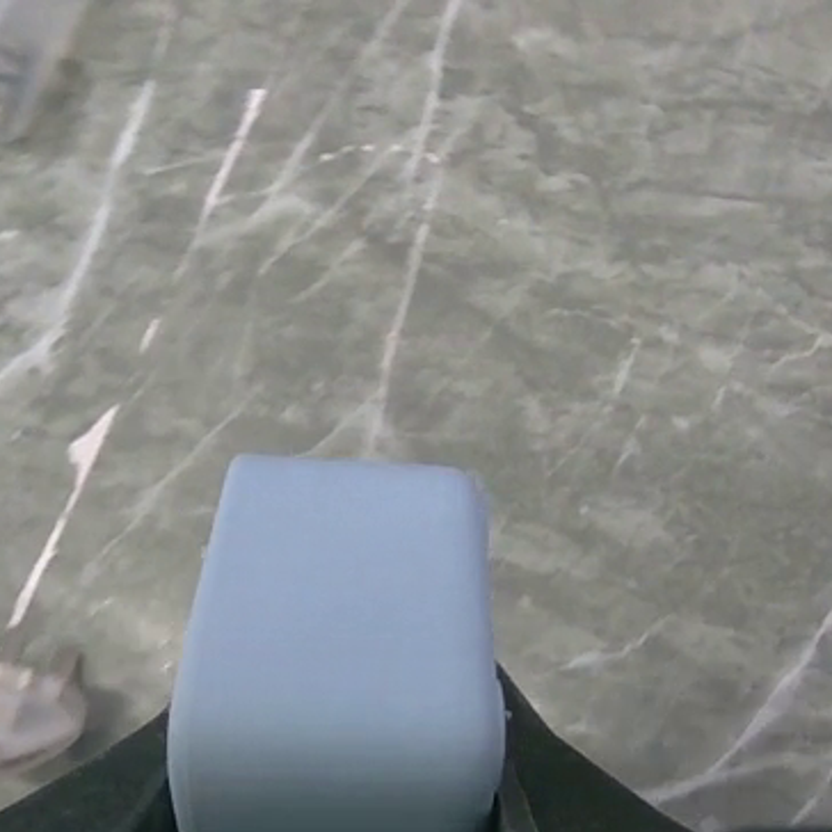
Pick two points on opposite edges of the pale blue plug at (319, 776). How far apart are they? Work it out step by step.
Physical size ≈ 3.0 cm
Edge pixels: (170, 776), (501, 776)
Size in the image = 501 - 170 = 331 px
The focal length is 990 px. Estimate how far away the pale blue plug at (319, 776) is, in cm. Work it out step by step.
Distance = focal length × physical size / size in the image = 990 × 3.0 / 331 = 9.0 cm
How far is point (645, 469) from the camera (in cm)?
25.1
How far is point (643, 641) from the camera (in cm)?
24.1
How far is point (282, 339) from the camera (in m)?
0.287
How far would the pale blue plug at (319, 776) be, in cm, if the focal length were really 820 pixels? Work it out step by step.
Distance = focal length × physical size / size in the image = 820 × 3.0 / 331 = 7.4 cm
